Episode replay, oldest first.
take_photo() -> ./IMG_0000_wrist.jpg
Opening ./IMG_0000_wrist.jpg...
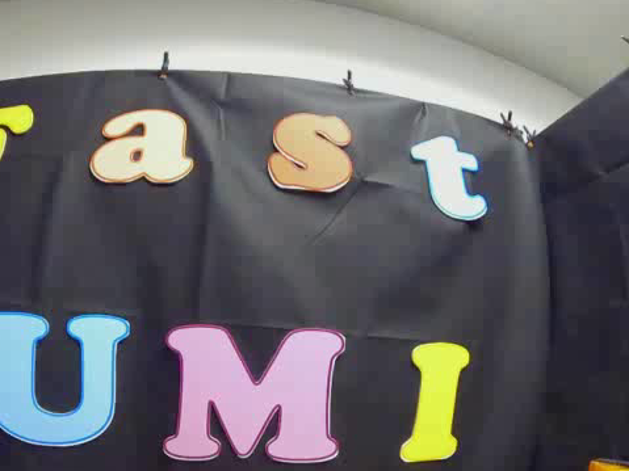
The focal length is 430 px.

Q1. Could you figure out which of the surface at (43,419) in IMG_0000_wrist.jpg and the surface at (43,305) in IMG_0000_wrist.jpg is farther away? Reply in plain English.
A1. The surface at (43,305) in IMG_0000_wrist.jpg sits farther back.

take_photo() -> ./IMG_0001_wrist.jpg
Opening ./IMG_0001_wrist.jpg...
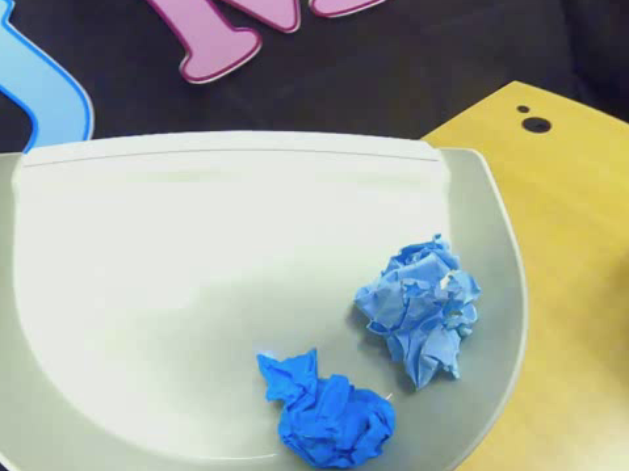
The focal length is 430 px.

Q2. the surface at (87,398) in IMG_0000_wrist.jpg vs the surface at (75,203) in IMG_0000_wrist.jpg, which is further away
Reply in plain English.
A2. The surface at (75,203) in IMG_0000_wrist.jpg is further.

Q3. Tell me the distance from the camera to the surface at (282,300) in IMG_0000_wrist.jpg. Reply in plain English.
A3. Depth: 81.6 cm.

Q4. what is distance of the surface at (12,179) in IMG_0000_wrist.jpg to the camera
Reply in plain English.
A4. 77.0 cm or so.

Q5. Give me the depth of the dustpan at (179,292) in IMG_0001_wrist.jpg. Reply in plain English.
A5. Roughly 12.6 cm from the viewpoint.

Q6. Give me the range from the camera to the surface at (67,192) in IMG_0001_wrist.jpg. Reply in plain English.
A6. About 12.6 cm.

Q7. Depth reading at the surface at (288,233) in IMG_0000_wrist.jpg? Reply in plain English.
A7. The surface at (288,233) in IMG_0000_wrist.jpg sits about 87.7 cm away.

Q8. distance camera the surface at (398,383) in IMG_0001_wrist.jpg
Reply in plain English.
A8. The surface at (398,383) in IMG_0001_wrist.jpg sits about 12.9 cm away.

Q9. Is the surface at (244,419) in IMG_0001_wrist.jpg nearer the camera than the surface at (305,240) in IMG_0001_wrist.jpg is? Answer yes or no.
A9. yes

